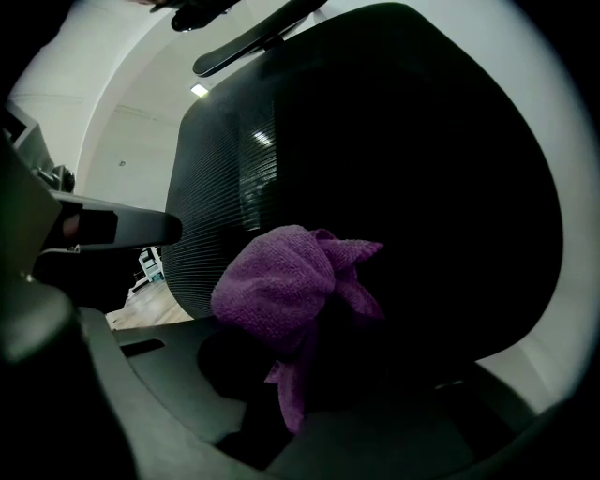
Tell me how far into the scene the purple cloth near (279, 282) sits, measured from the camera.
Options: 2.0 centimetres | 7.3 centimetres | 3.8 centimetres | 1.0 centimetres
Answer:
7.3 centimetres
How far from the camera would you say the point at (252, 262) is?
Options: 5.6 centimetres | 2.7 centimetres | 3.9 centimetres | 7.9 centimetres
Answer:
7.9 centimetres
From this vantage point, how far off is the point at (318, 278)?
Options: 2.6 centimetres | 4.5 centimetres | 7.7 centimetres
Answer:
7.7 centimetres
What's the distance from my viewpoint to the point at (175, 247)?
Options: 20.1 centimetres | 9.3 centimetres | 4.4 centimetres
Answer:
20.1 centimetres
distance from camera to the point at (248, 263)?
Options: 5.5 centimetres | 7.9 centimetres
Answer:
7.9 centimetres
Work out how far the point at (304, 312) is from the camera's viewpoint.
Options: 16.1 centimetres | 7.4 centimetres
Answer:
7.4 centimetres
